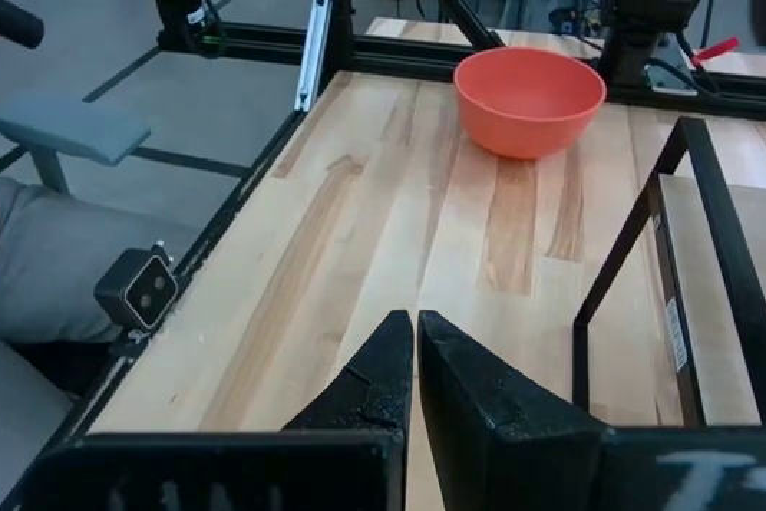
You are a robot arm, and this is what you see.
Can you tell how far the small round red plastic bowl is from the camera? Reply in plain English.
The image puts the small round red plastic bowl at a depth of 528 mm.

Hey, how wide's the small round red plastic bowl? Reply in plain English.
The real-world width of the small round red plastic bowl is close to 141 mm.

